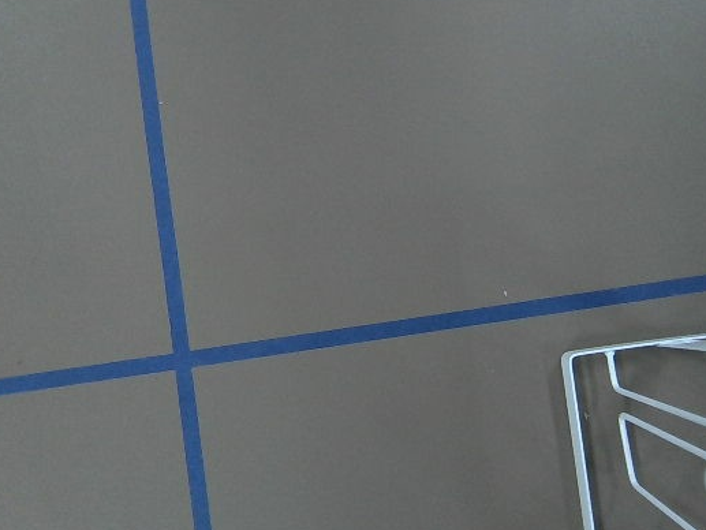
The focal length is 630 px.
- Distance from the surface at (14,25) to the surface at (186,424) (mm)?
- Approximately 277 millimetres.
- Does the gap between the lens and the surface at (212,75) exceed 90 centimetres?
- No.
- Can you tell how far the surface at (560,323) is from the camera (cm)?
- Approximately 39.3 centimetres.
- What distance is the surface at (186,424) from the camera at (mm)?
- Approximately 389 millimetres.
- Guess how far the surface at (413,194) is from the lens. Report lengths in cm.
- Approximately 39.8 centimetres.
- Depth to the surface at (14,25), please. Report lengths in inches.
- Approximately 15.9 inches.
